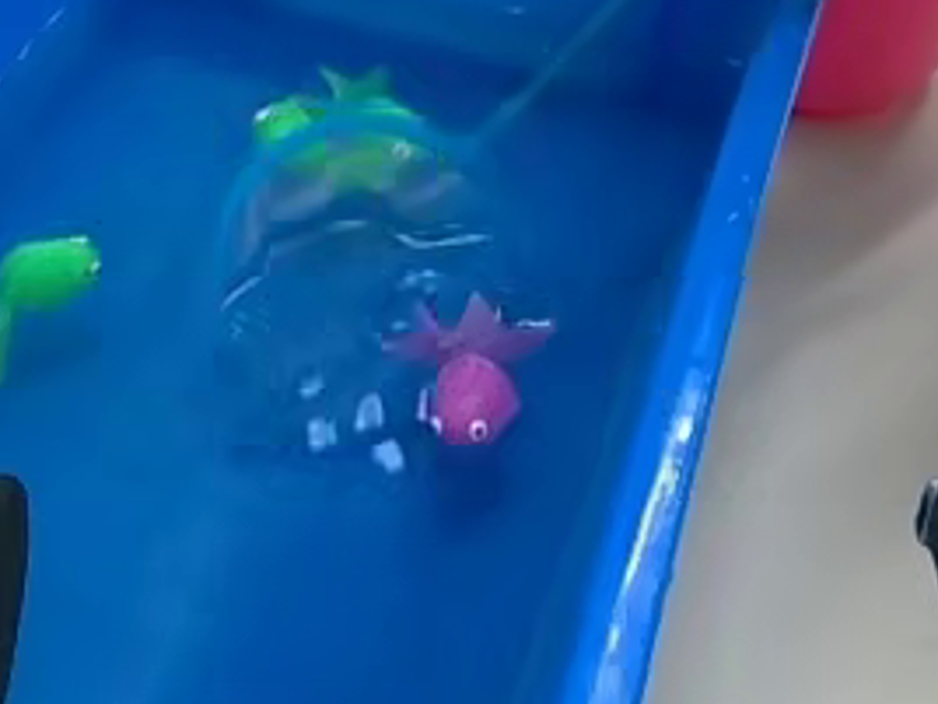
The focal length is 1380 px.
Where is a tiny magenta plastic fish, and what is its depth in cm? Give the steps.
Position in the image: (463, 369)
Edge pixels: (394, 340), (517, 392)
Span in the image = sqrt((517 - 394)^2 + (392 - 340)^2) = 134 px
Actual span: about 2.9 cm
Distance from the camera = focal length * actual span / span in the image = 1380 * 2.9 / 134 = 29.9 cm
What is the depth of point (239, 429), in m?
0.28
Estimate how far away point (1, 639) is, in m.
0.10
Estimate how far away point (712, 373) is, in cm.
22.2
